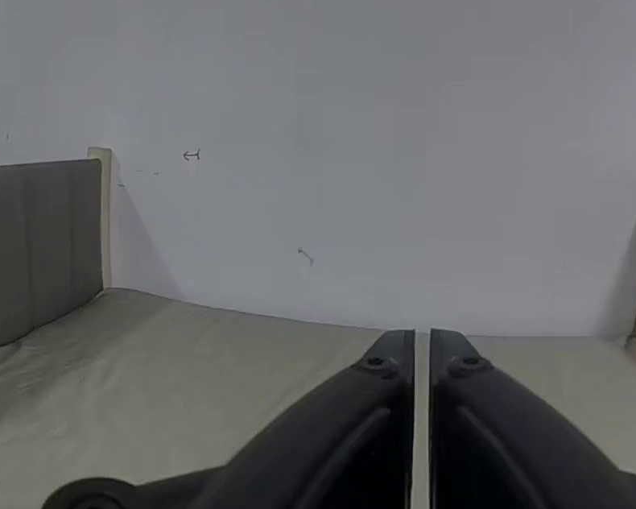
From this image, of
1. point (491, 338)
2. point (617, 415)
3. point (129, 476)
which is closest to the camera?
point (129, 476)

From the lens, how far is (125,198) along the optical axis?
1.26m

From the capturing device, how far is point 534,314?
44.87 inches

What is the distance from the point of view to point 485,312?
1.16 metres

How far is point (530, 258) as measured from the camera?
1.11 m

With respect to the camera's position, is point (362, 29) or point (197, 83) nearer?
point (362, 29)

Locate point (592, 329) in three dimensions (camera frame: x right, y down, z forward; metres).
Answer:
(0.743, 0.248, 1.124)

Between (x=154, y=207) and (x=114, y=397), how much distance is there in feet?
2.02

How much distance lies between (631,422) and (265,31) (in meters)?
1.22

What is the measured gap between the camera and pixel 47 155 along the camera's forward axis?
1.29 m

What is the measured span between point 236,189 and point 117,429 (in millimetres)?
690

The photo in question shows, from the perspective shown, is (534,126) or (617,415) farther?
(534,126)

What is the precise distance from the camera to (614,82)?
0.95 meters

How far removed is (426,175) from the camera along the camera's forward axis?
1.10m

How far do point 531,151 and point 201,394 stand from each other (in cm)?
93.2

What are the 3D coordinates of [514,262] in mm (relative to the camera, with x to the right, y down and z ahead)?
(502, 36, 1115)

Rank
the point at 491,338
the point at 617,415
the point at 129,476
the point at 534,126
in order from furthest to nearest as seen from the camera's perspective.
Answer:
1. the point at 491,338
2. the point at 534,126
3. the point at 617,415
4. the point at 129,476

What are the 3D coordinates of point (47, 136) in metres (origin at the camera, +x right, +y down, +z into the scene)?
(-0.865, -0.306, 1.273)

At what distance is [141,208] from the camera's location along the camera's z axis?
4.141ft

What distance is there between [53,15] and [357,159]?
107.1 cm

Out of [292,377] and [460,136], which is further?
[460,136]

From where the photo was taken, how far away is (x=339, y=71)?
1.07 metres

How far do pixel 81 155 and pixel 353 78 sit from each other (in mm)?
839
